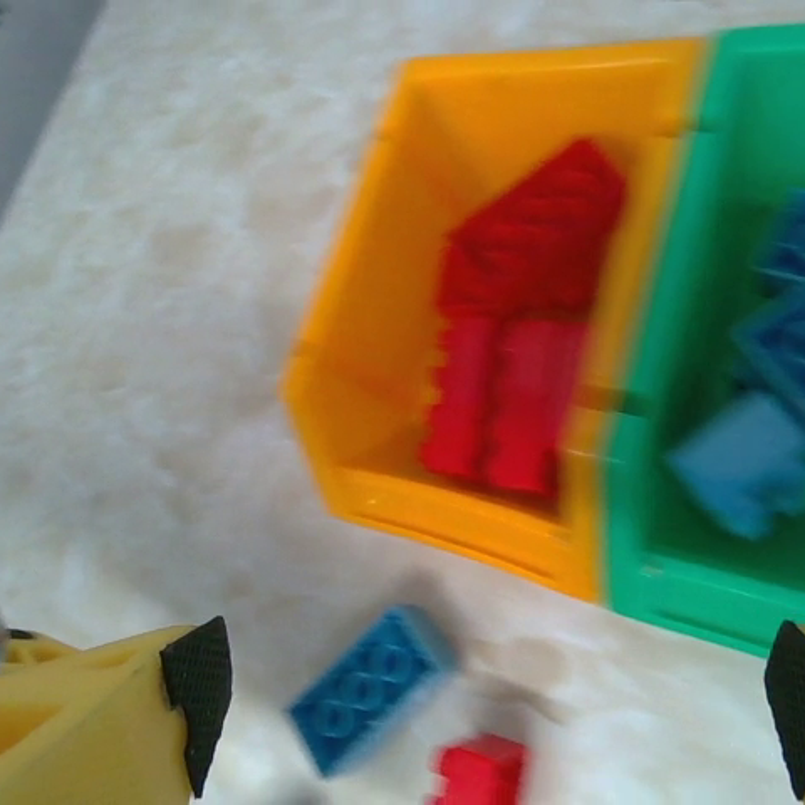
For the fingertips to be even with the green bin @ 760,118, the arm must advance 0.161 metres.
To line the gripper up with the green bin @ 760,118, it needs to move 0.086 metres right.
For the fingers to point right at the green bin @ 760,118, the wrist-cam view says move up.
